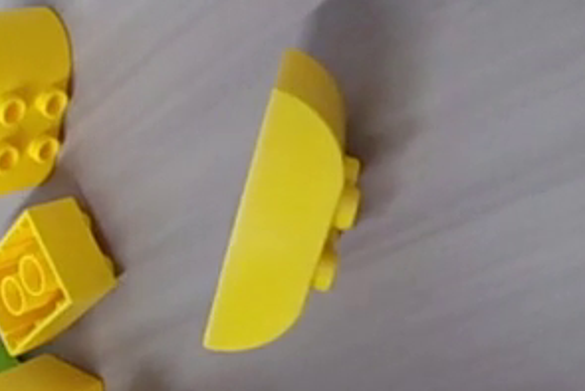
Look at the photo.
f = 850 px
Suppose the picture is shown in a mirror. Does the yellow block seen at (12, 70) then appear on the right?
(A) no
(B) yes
(B)

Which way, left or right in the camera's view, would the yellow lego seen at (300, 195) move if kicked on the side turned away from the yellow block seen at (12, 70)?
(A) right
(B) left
(B)

